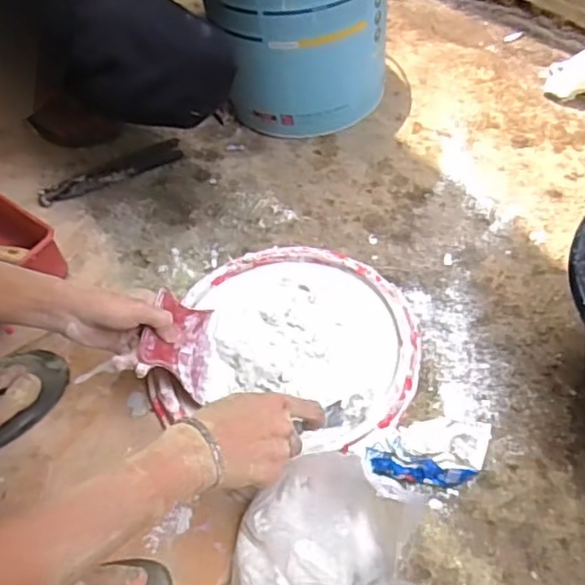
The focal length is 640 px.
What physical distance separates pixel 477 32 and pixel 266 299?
28.74 inches

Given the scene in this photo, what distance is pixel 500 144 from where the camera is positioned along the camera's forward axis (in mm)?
972

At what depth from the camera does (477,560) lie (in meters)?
0.607

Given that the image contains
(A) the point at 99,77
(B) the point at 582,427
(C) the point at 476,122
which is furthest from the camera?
(C) the point at 476,122

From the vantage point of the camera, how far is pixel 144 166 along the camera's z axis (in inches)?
40.12

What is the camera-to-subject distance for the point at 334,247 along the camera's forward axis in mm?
871

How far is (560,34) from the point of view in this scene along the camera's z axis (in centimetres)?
111.0

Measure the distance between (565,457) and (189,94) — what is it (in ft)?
1.981

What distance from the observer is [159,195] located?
975mm

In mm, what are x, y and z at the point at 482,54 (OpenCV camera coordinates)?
(337, -421, 1125)

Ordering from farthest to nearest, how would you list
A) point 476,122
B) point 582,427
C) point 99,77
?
point 476,122 > point 99,77 > point 582,427

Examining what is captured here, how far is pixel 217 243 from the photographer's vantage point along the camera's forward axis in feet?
2.959

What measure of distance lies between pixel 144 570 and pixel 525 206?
66.1 cm

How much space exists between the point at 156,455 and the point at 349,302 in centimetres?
34.1

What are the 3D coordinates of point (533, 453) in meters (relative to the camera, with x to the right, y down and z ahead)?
(0.252, 0.169, 0.664)

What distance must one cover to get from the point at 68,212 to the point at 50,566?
629 mm

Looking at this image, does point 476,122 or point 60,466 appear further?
point 476,122

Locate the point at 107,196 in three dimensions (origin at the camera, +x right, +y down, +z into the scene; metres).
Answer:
(-0.279, -0.145, 0.987)

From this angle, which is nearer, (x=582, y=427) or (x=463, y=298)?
(x=582, y=427)

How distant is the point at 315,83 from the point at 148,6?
11.09 inches

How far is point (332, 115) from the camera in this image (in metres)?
1.008

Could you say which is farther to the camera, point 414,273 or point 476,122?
point 476,122

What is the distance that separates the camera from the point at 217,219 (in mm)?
931
